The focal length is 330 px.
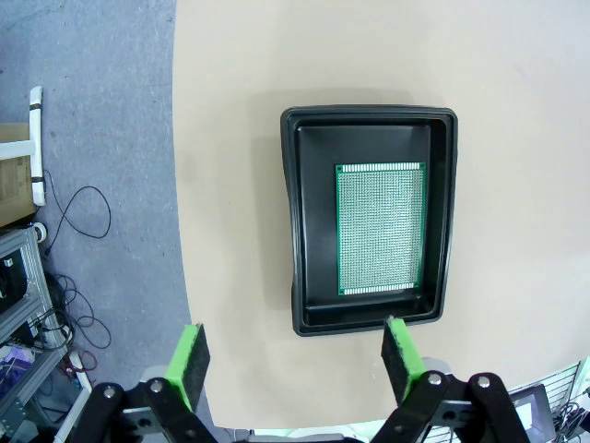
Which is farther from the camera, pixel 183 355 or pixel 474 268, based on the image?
pixel 474 268

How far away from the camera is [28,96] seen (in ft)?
3.16

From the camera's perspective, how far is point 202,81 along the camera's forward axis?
0.24m

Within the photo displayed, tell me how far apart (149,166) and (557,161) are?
115.3 cm

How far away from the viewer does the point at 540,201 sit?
0.960ft

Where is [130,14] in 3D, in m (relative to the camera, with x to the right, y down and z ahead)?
(-0.595, -0.762, 0.925)

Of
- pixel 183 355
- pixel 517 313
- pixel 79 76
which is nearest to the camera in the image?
pixel 183 355

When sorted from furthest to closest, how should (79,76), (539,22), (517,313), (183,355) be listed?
(79,76)
(517,313)
(539,22)
(183,355)

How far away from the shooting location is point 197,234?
280 millimetres

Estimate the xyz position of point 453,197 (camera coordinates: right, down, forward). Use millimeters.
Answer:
(129, -24, 252)

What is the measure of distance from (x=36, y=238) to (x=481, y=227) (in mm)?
1436

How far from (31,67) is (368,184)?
1.44 metres

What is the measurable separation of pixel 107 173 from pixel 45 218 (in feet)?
1.26

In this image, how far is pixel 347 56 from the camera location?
24.6 cm

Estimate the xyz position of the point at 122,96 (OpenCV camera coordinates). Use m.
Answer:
(-0.617, -0.461, 1.015)

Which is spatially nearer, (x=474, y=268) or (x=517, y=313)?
(x=474, y=268)

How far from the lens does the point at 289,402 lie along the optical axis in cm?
34.0

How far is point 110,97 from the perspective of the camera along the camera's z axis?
101.1 cm

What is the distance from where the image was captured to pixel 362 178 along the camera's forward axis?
273 millimetres

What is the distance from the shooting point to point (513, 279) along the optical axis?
0.32m

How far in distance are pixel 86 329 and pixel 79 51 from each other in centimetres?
118.9

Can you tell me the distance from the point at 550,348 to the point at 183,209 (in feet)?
1.68

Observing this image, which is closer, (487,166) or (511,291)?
(487,166)
